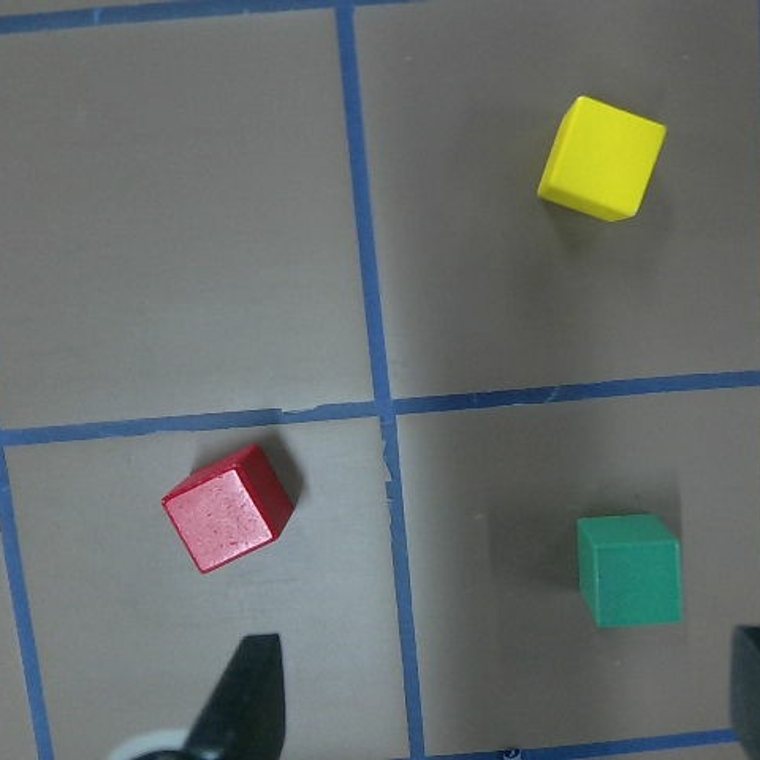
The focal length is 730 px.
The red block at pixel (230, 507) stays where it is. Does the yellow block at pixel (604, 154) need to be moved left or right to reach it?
left
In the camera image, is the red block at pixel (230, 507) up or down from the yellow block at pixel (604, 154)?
down
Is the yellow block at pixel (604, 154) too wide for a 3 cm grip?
yes
